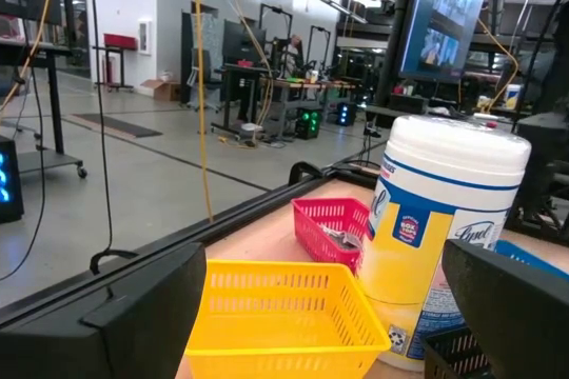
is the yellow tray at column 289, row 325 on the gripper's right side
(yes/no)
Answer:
No.
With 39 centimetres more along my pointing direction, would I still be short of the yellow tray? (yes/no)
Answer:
No.
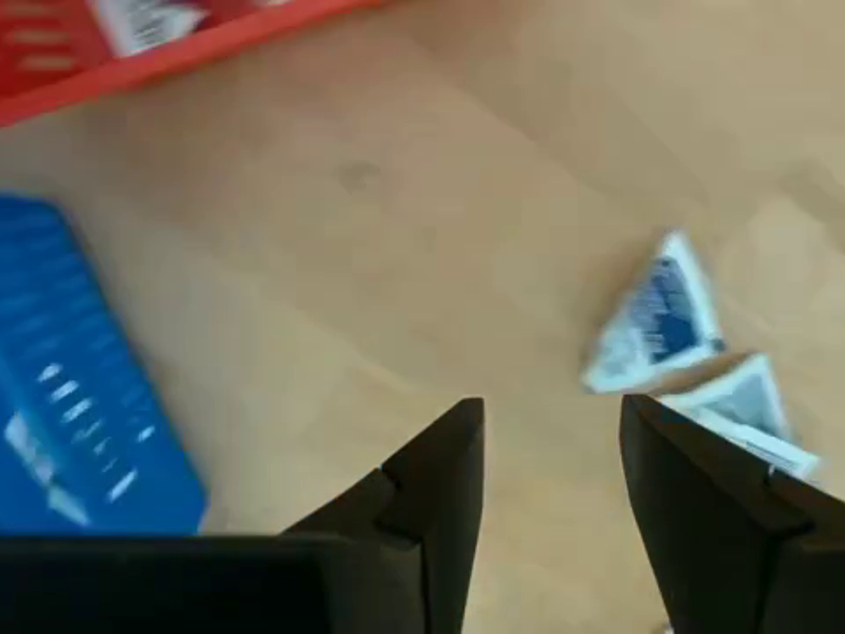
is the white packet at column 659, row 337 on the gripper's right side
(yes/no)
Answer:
Yes.
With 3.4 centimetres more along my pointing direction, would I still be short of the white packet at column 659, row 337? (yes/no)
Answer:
Yes.
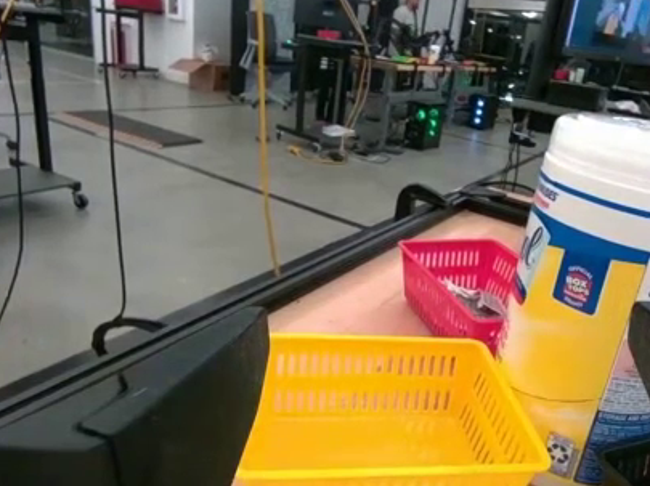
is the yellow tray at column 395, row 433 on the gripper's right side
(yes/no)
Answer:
No.
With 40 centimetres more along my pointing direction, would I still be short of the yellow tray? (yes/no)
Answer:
No.
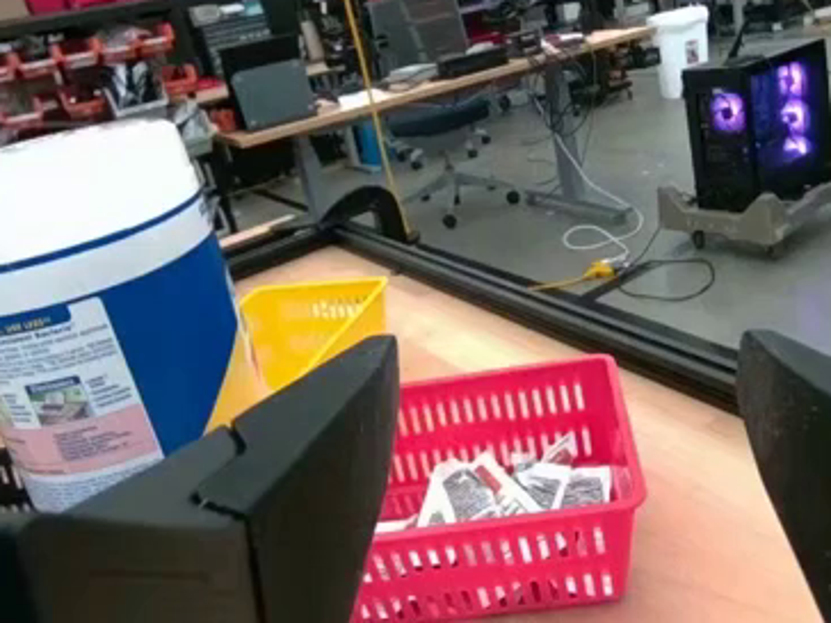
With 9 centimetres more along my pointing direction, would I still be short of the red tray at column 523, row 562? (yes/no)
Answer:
Yes.
